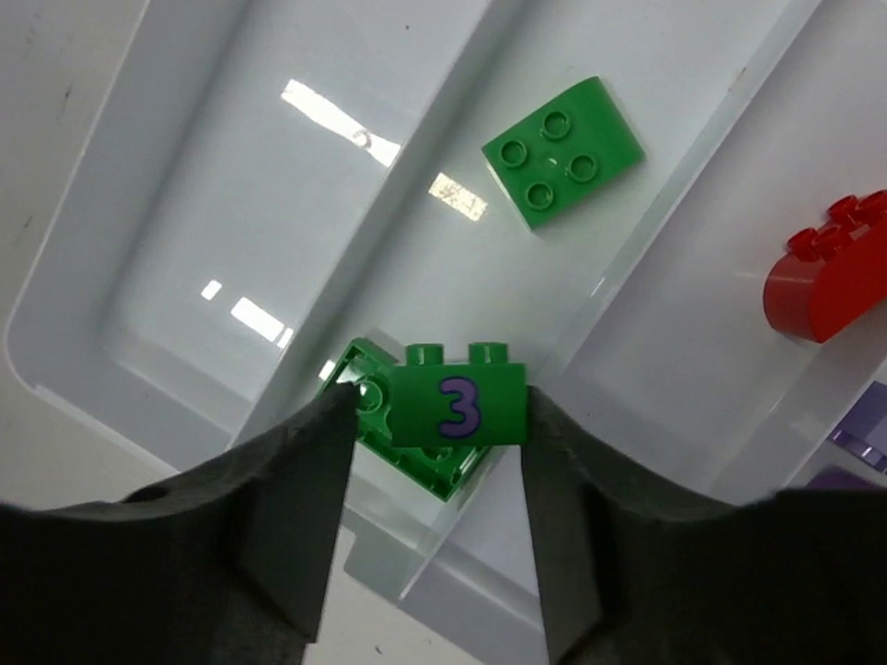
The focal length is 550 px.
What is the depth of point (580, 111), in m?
0.17
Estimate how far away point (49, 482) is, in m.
0.24
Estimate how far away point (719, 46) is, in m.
0.18
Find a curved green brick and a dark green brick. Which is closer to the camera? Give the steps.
Curved green brick: pixel (561, 153), depth ≈ 17.7 cm
Dark green brick: pixel (458, 402), depth ≈ 13.1 cm
Depths: 13.1 < 17.7
Closer to the camera: dark green brick
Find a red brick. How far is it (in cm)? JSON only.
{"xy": [825, 284], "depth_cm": 16.2}
